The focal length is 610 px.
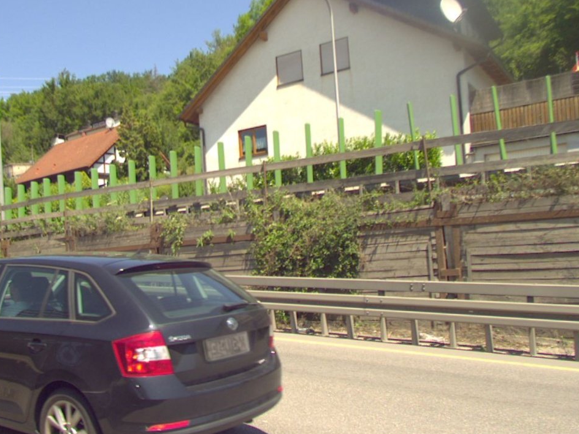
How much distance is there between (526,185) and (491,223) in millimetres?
707

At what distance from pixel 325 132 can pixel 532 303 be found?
1796 cm

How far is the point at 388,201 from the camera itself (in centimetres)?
1095

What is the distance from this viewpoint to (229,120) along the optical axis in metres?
27.9

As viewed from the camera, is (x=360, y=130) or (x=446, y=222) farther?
(x=360, y=130)

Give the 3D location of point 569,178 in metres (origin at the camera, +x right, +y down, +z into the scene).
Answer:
(3.87, -0.52, 9.66)

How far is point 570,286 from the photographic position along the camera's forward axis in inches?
332

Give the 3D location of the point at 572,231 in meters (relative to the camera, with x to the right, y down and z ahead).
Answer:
(3.84, 0.21, 9.45)

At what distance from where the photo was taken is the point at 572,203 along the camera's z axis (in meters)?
9.48

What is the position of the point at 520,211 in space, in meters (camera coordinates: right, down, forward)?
(3.28, -0.06, 9.79)

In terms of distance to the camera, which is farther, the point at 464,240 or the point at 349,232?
the point at 349,232

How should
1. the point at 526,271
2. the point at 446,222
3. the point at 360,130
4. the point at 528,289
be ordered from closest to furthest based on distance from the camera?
1. the point at 528,289
2. the point at 526,271
3. the point at 446,222
4. the point at 360,130

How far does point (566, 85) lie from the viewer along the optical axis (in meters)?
22.3

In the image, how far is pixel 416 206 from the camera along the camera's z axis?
10.6m

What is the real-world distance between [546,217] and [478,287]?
53.2 inches

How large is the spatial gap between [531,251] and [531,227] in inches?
13.7

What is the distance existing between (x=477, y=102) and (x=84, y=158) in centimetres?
3187

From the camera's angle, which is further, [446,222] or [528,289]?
[446,222]

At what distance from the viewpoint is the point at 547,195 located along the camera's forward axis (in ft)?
32.1

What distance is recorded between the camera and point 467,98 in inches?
931

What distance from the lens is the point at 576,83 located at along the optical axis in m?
22.1

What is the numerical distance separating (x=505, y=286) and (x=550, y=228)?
130 centimetres

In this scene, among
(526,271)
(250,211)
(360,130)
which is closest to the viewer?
(526,271)
